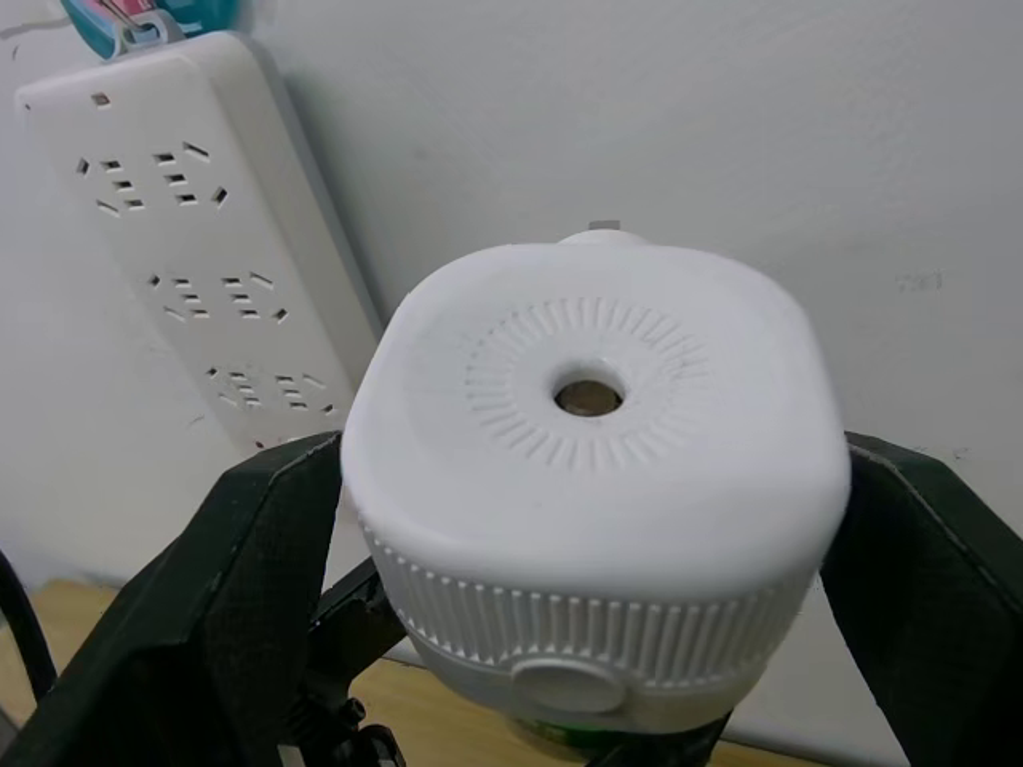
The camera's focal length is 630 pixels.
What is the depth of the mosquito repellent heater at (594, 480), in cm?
7.0
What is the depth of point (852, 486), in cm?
8.1
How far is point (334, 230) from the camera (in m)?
0.198
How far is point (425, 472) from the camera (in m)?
0.069
